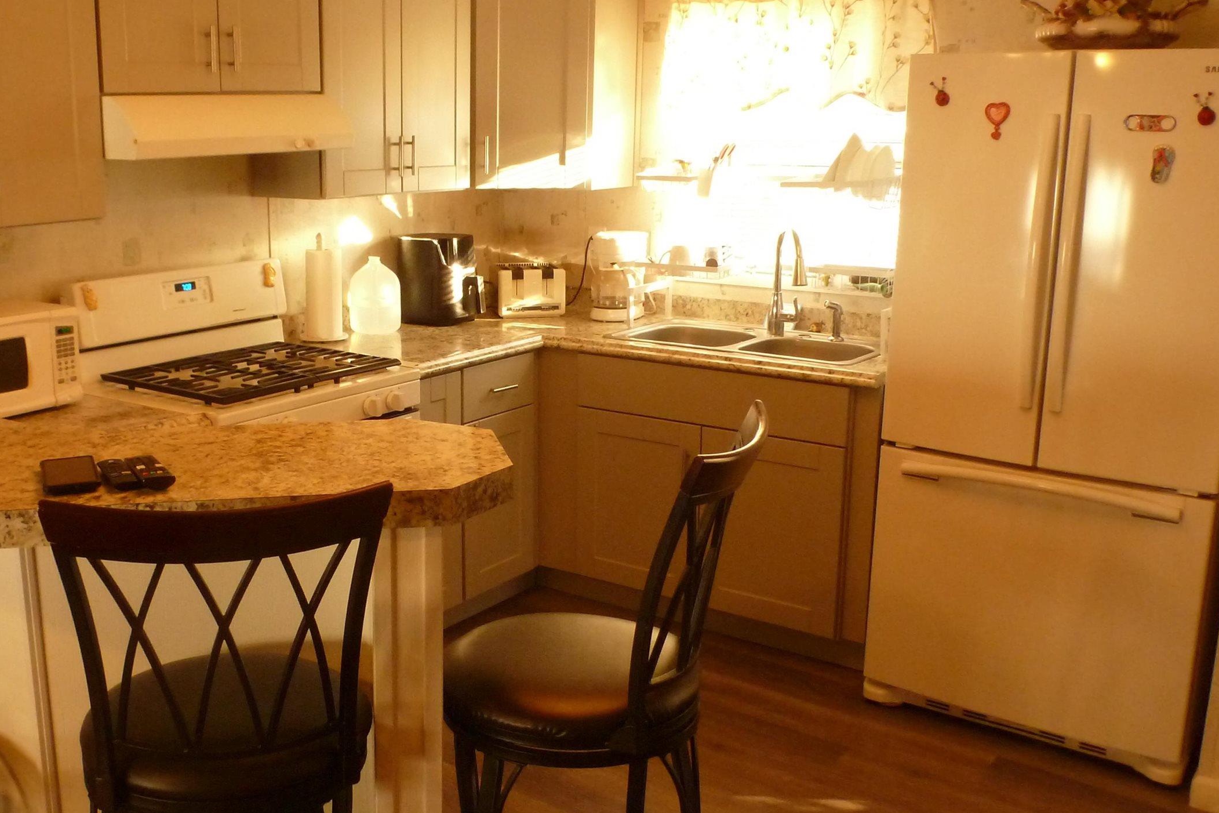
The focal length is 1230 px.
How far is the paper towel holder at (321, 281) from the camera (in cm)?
400.7
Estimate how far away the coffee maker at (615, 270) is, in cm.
432.5
